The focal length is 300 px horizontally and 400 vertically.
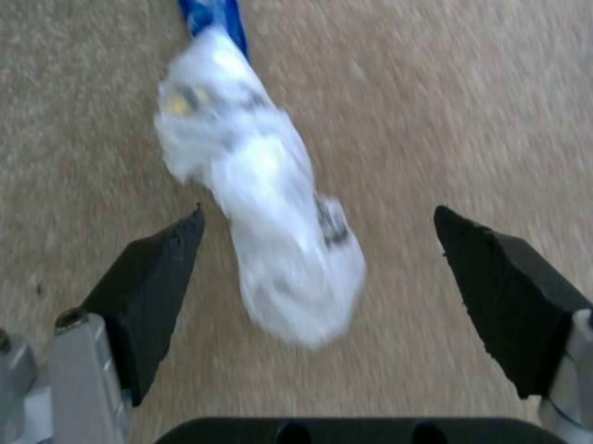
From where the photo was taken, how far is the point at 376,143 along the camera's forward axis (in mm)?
225

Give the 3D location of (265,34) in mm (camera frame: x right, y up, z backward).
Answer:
(-24, 107, -229)

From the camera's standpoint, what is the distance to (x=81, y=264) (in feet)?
0.64

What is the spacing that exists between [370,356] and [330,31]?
0.19 m

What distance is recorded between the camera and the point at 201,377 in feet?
0.63

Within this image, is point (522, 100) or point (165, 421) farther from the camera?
point (522, 100)

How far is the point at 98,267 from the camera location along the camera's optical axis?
7.69 inches

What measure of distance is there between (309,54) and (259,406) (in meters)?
0.19

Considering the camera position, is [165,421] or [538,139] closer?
[165,421]

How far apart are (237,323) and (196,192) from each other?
7.3 centimetres

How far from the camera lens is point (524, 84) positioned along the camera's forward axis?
0.24 metres

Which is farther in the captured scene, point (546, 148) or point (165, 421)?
point (546, 148)

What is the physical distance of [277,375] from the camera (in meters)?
0.20

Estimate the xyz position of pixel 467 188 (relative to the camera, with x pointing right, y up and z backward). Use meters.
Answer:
(0.130, 0.019, -0.226)

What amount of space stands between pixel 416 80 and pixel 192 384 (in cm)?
23.2

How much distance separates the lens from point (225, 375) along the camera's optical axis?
193 millimetres

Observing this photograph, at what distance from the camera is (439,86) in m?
0.24
